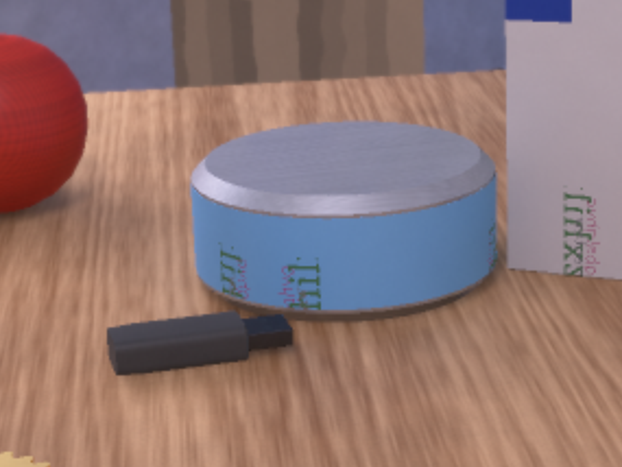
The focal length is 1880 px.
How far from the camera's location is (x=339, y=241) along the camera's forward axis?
48.8 cm

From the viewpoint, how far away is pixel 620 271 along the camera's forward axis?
520mm

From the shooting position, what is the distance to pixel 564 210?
0.521 meters

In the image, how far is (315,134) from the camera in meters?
0.549

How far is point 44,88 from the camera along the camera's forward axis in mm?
583

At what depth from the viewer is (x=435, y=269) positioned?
0.498 m

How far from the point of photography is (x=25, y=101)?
578mm

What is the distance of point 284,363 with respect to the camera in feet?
1.552

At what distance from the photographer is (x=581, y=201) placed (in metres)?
0.519
